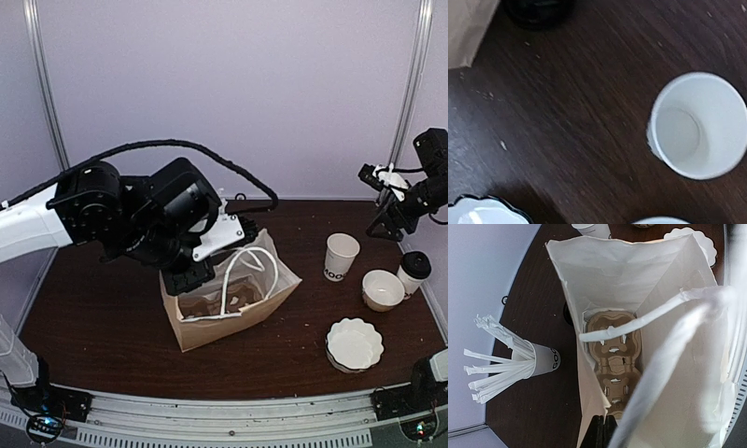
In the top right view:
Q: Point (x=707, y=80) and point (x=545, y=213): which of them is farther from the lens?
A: Point (x=545, y=213).
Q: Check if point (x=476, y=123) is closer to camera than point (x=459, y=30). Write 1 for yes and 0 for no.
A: 0
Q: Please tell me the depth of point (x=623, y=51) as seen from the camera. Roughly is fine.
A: 38 cm.
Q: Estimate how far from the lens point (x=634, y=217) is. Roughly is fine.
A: 35 cm.
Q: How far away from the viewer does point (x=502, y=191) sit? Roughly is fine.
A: 35 cm.
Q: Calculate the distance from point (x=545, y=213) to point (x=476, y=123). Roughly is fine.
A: 13 cm.
